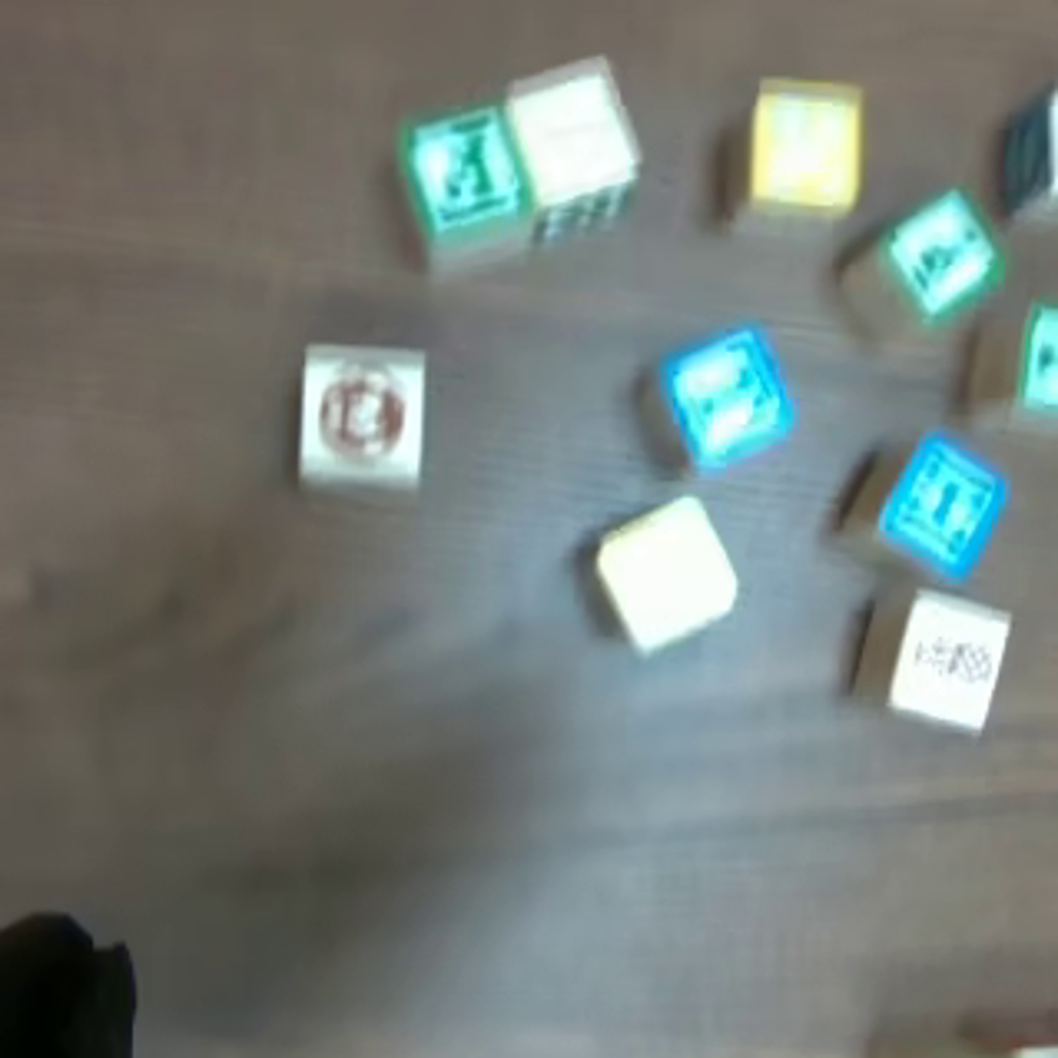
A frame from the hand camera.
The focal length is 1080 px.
If the plain pale cube seen at [668, 575]'s image x-coordinate (increasing rightward) were mistakenly reported using the soccer-ball block seen at [920, 280]'s, would the value be too small or too large?
too large
Moving the center of a region of interest from the soccer-ball block seen at [920, 280] over to the plain pale cube seen at [668, 575], is the horizontal move to the left or right?
left
